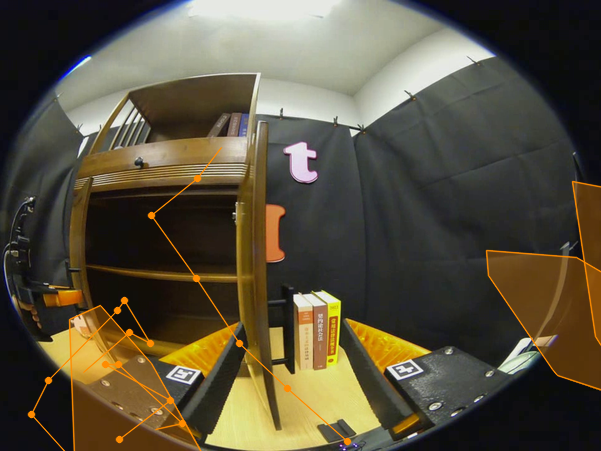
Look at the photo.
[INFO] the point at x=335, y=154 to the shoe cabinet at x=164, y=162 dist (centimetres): 109.1
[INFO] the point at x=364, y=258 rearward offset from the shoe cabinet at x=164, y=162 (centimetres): 76.5
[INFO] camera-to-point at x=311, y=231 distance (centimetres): 106.4
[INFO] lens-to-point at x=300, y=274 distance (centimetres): 100.4
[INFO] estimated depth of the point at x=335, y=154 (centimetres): 124.1
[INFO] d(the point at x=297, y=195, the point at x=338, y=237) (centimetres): 35.0
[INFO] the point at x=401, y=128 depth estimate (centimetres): 97.7
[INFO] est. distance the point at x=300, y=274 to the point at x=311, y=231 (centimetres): 26.1
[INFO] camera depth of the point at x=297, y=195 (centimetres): 107.9
